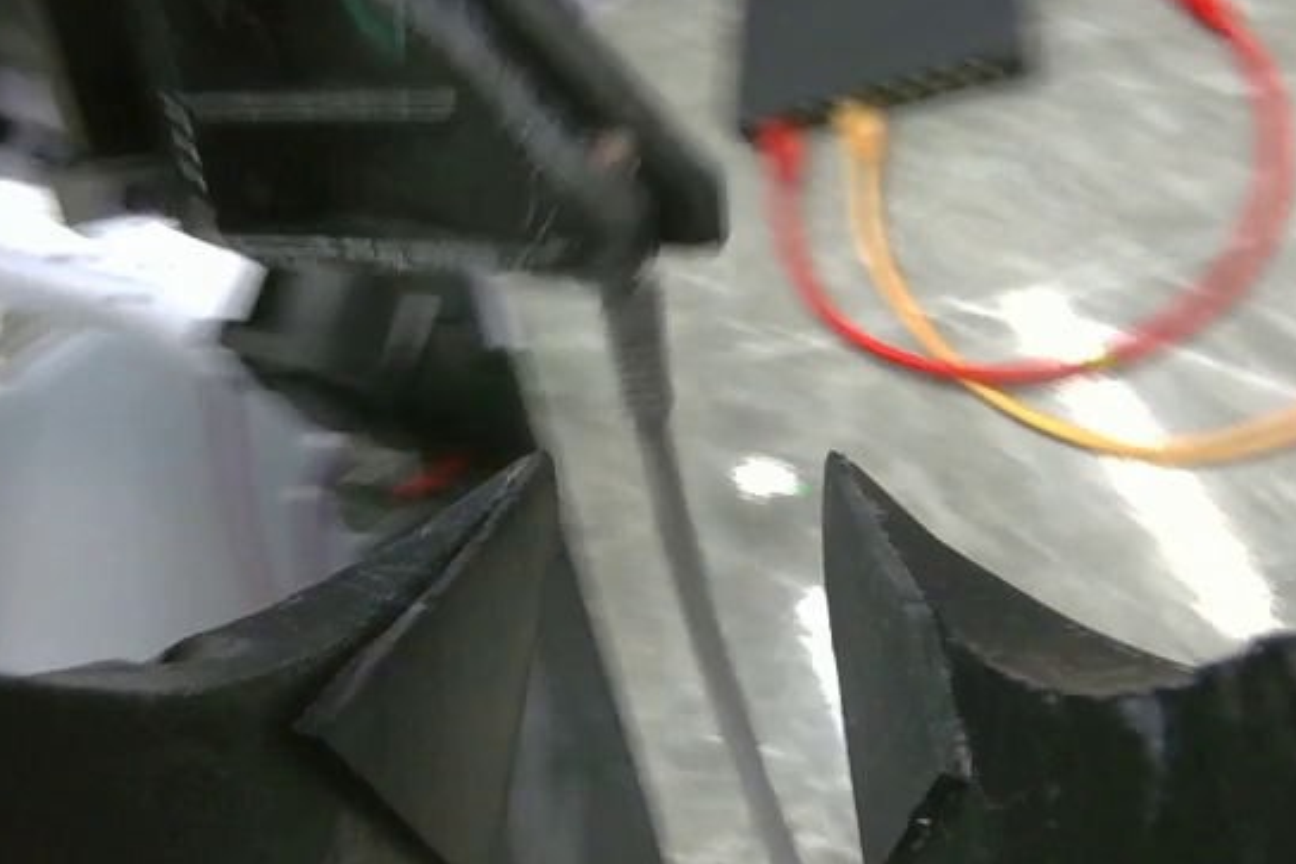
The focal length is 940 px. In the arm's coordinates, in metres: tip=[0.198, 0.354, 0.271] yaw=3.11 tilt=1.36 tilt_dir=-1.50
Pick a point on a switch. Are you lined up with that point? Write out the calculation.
Switch: at (882, 20)
Where the gripper would land, going straight down: (990, 690)
Error right in the image ≈ -0.010 m
Error up in the image ≈ 0.330 m
Image right, in the arm's axes = (cos(yaw), sin(yaw)) = (cos(3.11), sin(3.11)) = (-1.000, 0.032)
Image up, in the arm's axes = (-sin(yaw), cos(yaw)) = (-0.032, -1.000)
Move = error right × image right + error up × image up = -0.010 × (-1.000, 0.032) + 0.330 × (-0.032, -1.000) = (-0.001, -0.330) m
Goal = tip + move = (0.198, 0.354) + (-0.001, -0.330) = (0.197, 0.024) m
Length of the move = √((-0.001)² + (-0.330)²) = 0.330 m
Lined up (within 0.02 m)? 0.330 ≥ 0.02, so no
